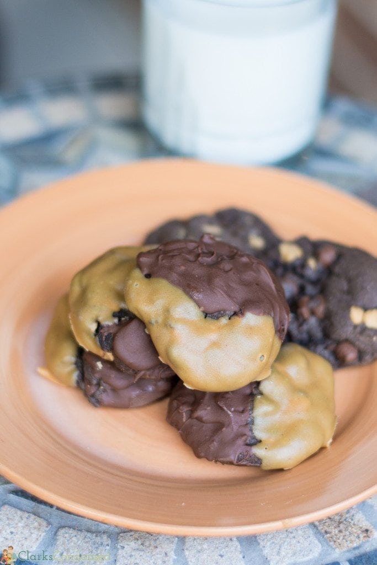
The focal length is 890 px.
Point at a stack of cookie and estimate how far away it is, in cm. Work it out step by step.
Pixel: (197, 348)
Opposite edges: (71, 283), (333, 421)
Span in pixels = sqrt((333 - 71)**2 + (421 - 283)**2) = 296 px
Actual span ~ 10.8 cm
Depth = focal length * actual span / span in pixels = 890 * 10.8 / 296 = 32.5 cm
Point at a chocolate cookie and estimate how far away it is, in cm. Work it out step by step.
Pixel: (261, 415)
Opposite edges: (180, 433), (333, 396)
Span in pixels = sqrt((333 - 180)**2 + (433 - 396)**2) = 157 px
Actual span ~ 5.7 cm
Depth = focal length * actual span / span in pixels = 890 * 5.7 / 157 = 32.3 cm
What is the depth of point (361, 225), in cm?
42.4
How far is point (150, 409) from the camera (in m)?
0.348
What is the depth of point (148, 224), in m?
0.428
